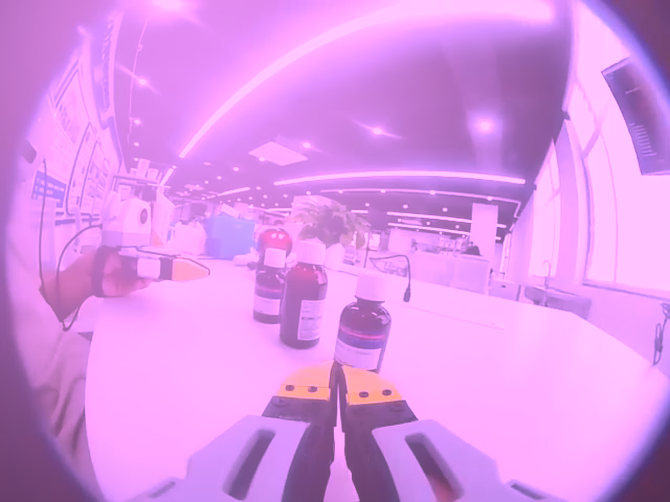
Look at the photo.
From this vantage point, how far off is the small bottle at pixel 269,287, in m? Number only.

0.27

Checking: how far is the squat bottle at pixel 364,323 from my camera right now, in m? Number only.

0.18

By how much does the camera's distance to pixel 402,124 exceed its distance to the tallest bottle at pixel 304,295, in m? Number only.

2.56

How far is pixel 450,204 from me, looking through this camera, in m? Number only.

4.88

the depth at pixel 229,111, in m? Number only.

2.68

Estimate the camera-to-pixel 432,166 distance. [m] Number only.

3.71

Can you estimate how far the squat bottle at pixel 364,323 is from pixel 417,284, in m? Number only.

0.78

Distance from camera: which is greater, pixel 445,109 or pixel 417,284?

pixel 445,109

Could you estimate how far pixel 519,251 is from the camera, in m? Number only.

3.70

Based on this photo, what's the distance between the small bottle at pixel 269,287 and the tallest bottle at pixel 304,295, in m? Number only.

0.08

